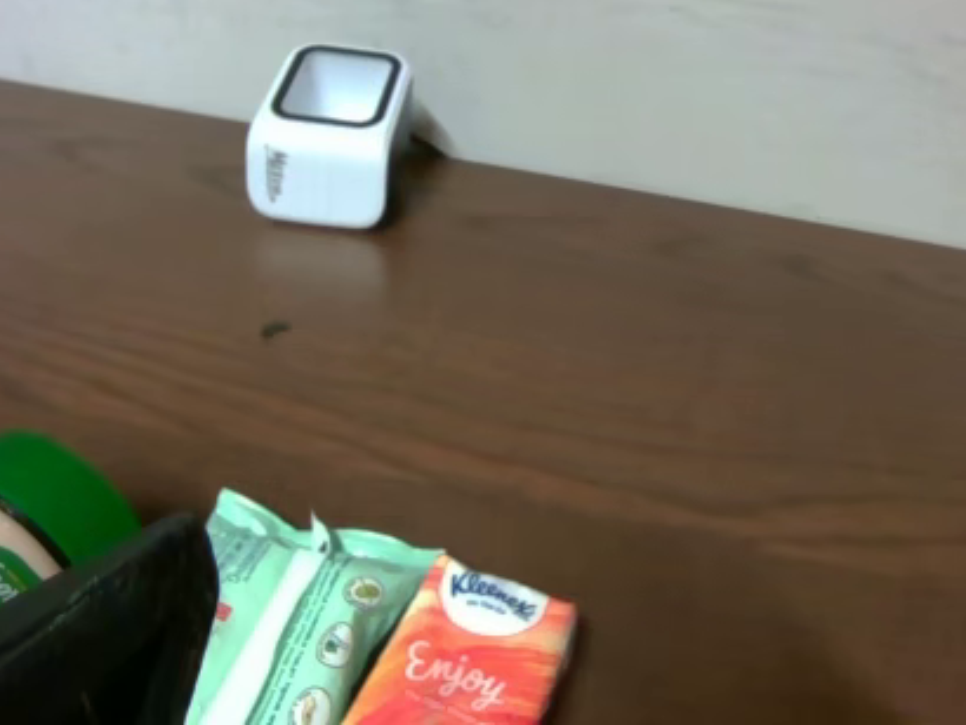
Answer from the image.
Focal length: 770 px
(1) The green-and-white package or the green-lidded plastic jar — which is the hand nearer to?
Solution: green-and-white package
